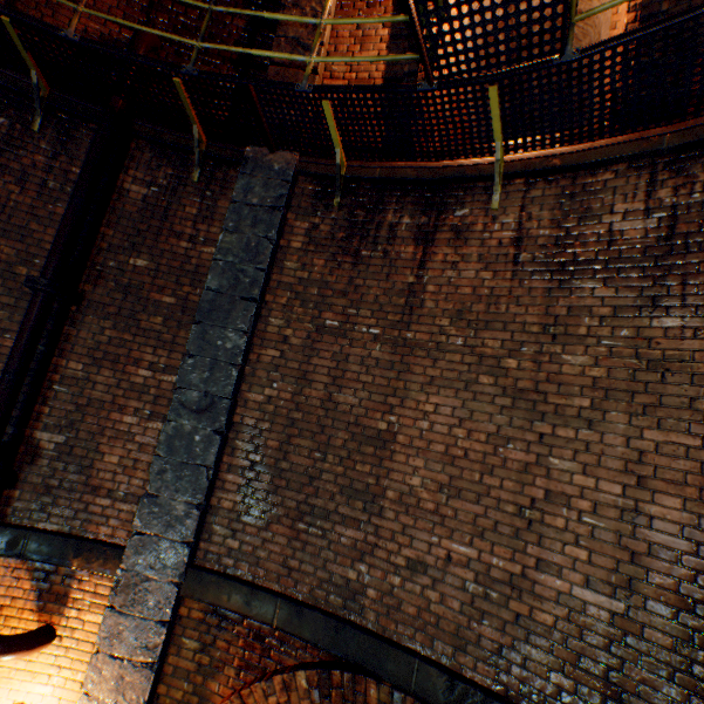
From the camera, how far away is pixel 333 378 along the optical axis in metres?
4.20

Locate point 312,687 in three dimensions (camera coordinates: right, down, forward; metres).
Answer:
(-0.36, 3.05, 3.41)

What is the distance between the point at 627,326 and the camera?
3.15 meters

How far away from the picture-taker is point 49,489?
4135mm

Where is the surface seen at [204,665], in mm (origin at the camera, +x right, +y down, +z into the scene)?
(-1495, 3185, 3804)

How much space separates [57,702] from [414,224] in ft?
20.6

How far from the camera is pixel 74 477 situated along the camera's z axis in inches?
164

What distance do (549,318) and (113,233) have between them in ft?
16.5

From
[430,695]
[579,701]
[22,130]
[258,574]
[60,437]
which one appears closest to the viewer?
[579,701]

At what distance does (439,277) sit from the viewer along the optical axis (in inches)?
161

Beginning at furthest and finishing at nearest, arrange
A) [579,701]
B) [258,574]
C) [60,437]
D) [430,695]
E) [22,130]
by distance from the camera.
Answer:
1. [22,130]
2. [60,437]
3. [258,574]
4. [430,695]
5. [579,701]

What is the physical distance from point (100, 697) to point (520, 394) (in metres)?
4.99

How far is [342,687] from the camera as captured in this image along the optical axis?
10.9 feet

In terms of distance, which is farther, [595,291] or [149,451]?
[149,451]

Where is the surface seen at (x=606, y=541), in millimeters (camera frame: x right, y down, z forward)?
(1946, 1450, 2845)

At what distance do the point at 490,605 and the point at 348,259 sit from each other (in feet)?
12.2

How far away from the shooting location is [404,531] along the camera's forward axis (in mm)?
3580

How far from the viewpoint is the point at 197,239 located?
4.73 meters

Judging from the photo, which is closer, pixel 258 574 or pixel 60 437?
pixel 258 574

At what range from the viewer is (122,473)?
166 inches

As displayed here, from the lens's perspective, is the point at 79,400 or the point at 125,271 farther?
the point at 125,271

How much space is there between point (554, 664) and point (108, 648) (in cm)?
410

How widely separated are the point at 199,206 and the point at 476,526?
4.81 meters
